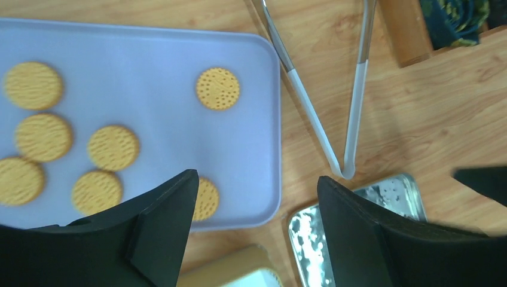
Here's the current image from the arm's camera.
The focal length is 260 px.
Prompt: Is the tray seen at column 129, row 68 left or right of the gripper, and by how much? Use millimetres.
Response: 142 mm left.

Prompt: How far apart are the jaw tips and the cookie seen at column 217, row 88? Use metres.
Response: The gap is 0.17 m.

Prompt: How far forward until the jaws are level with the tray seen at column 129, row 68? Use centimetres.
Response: 16 cm or so.

